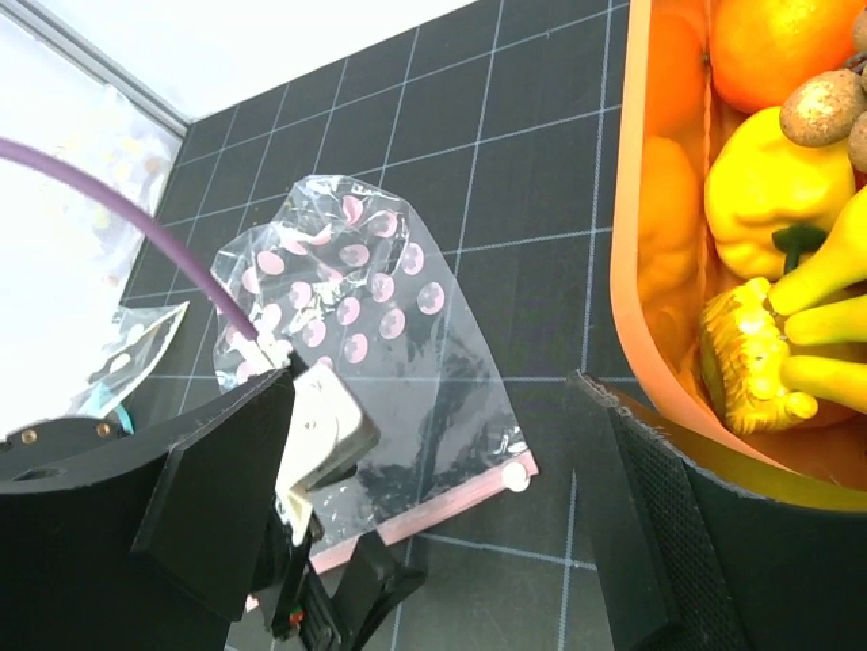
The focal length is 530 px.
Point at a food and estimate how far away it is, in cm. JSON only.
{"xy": [820, 114], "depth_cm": 19.2}
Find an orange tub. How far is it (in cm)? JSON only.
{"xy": [667, 270], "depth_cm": 20.2}
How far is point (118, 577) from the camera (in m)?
0.070
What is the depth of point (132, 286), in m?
0.712
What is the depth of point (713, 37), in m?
0.280
